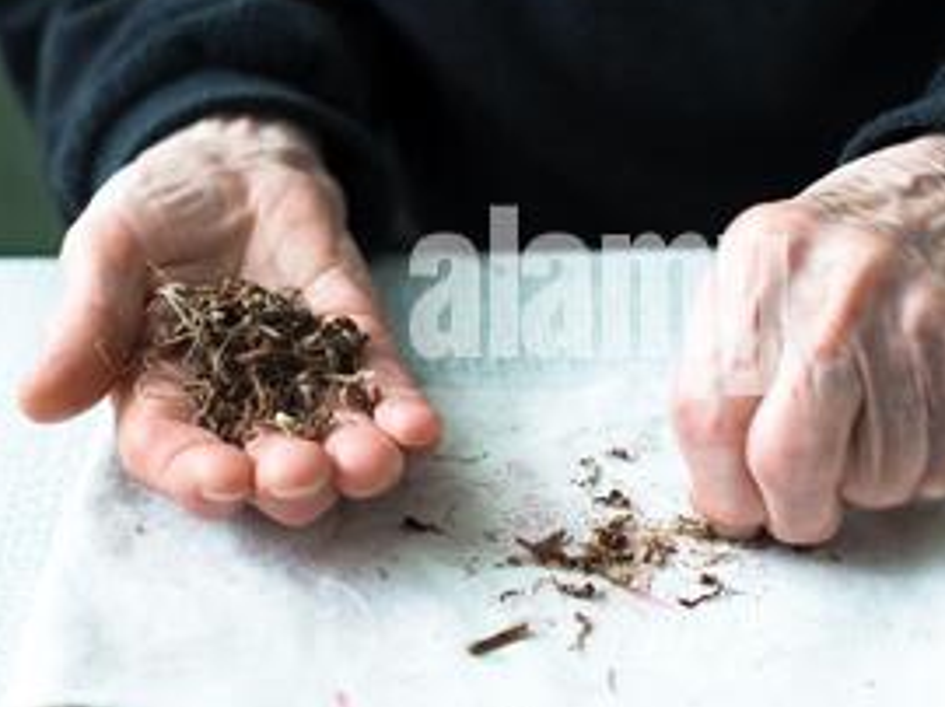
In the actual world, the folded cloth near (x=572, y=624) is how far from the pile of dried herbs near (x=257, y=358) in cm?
~15.4 centimetres
